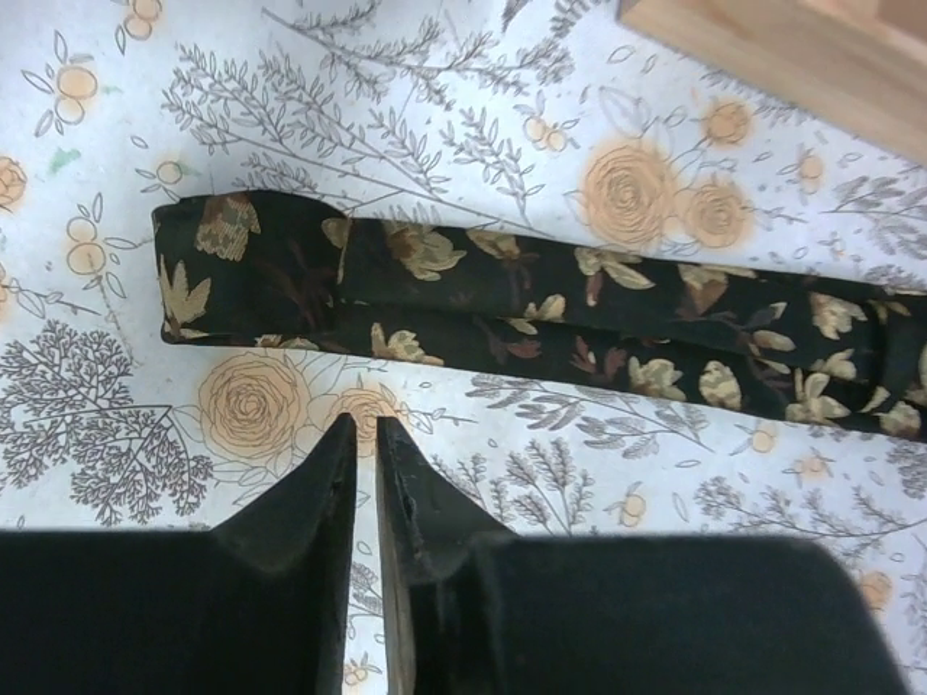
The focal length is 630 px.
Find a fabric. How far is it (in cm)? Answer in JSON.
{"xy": [801, 348], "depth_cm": 25.3}
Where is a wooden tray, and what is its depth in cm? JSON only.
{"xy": [865, 61], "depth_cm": 22.8}
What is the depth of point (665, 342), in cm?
24.6
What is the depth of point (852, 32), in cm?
21.6
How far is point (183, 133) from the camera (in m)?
0.22
